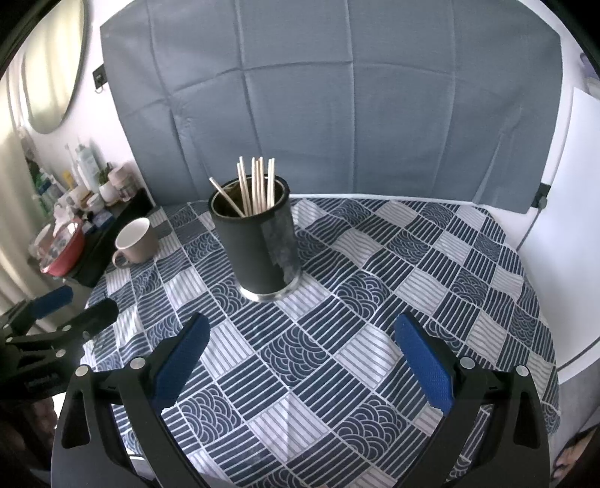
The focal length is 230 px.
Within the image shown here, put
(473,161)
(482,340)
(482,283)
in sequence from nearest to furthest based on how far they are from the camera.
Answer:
(482,340)
(482,283)
(473,161)

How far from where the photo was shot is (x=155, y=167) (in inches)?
20.41

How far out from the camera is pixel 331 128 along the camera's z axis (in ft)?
1.36

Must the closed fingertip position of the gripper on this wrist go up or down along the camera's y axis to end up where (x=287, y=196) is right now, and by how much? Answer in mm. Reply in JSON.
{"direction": "up", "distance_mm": 102}

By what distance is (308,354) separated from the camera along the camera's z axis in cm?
29.5

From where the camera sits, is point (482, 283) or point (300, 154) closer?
point (482, 283)

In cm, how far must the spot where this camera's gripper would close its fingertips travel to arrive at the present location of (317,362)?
19.6

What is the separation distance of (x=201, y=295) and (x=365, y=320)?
0.911 feet

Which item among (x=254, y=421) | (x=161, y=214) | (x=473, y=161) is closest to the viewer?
(x=254, y=421)

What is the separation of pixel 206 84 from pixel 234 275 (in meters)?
0.40

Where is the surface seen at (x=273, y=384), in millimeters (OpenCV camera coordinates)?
(-33, 178, 267)

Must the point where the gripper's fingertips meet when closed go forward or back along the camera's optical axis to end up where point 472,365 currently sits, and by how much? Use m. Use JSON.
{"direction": "back", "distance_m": 0.071}

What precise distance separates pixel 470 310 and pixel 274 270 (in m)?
0.33

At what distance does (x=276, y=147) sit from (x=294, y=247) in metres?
0.25

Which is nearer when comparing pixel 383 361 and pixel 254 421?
pixel 254 421

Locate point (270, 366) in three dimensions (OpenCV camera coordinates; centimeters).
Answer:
(-3.9, 15.9, 28.6)

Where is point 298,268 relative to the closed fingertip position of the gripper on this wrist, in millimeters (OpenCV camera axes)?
(-2, -6, 245)

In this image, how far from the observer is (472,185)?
1.462 feet

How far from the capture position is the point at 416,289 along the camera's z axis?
34.7 centimetres

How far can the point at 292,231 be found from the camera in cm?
31.7

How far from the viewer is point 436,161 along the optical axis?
42.8 centimetres

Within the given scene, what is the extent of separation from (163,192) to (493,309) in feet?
2.75

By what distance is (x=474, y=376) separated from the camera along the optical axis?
53mm

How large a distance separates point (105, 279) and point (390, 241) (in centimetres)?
66.0

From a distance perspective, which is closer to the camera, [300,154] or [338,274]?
[338,274]

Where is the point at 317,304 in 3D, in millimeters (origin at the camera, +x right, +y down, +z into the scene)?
(29, 85, 350)

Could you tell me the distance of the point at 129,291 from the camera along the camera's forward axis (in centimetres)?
38.5
